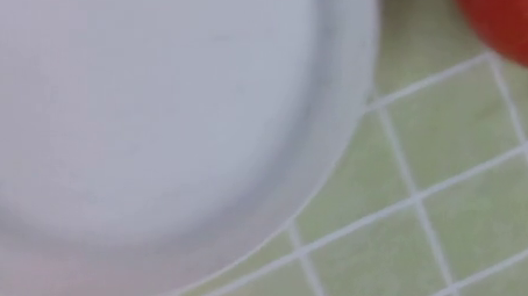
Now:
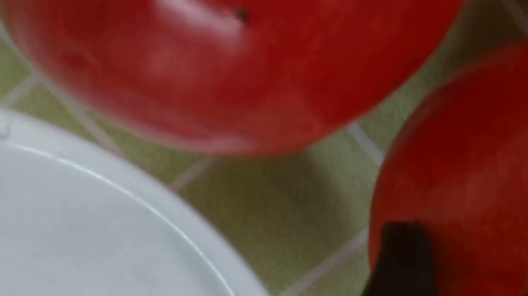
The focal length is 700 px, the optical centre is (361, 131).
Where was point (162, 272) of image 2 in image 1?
out of view
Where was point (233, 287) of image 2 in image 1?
out of view
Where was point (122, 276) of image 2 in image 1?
out of view
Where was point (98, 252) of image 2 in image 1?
out of view
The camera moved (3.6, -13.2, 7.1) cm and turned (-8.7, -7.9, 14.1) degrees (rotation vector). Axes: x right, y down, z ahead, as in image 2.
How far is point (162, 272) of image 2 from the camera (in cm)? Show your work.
In image 1: out of view, so can't triangulate
Depth ~ 17.1 cm
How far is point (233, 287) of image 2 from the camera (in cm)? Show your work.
In image 1: out of view, so can't triangulate
Depth ~ 15.8 cm
